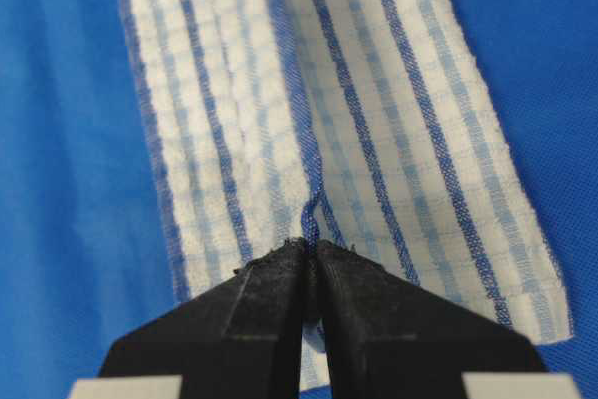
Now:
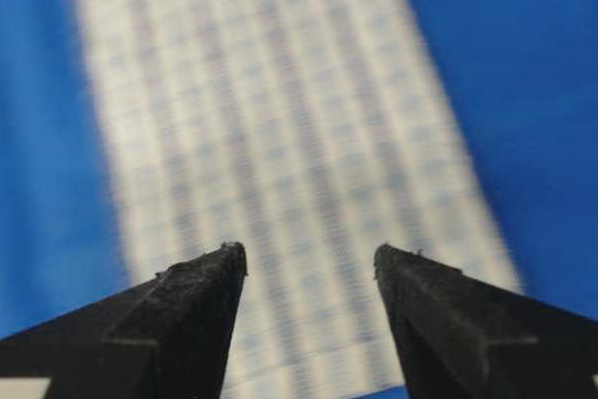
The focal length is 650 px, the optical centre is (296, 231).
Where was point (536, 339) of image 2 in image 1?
on the gripper
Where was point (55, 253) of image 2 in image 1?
[95, 217]
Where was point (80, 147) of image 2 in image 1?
[124, 115]
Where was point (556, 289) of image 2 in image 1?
[588, 277]
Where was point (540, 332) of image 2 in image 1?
on the gripper
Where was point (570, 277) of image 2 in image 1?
out of view
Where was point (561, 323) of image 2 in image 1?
on the gripper
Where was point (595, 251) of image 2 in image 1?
out of view
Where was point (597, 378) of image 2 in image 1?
on the gripper
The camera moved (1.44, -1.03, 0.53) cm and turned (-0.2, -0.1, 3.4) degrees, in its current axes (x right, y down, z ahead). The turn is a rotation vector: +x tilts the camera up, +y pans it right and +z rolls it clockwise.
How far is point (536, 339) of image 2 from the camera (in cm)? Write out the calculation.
Match in image 1: it moves with the camera, so can't triangulate
Depth ≈ 8.6 cm
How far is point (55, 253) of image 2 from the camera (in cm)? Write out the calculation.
Match in image 1: (95, 217)
Lens distortion: small
Corrected for the turn = (95, 217) rotated by (0.2, 0.1, -3.4) degrees = (96, 227)
Parallax in x = 96 − 55 = 41 px
Pixels from centre = 96 − 296 = -200 px
Depth = (focal length × move right − pixels from centre × move ahead) ÷ parallax = (650 × 1.44 − (-200) × 0.53) ÷ 41 = (936 − (-106)) ÷ 41 = 1042 ÷ 41 = 25.4 cm
